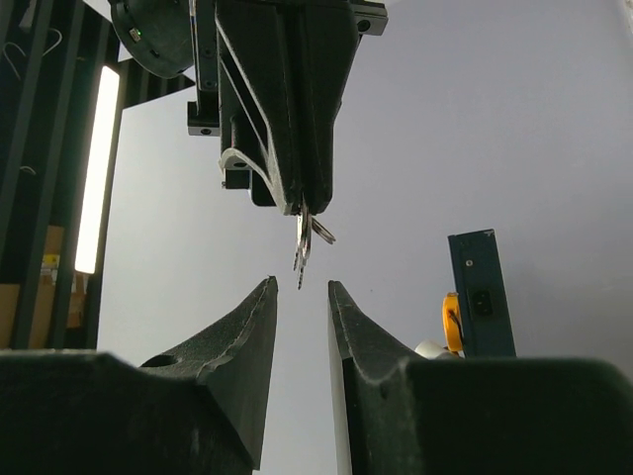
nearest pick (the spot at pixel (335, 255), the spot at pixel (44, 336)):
The spot at pixel (335, 255)
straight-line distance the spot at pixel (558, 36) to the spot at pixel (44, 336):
77 inches
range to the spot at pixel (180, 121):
41 inches
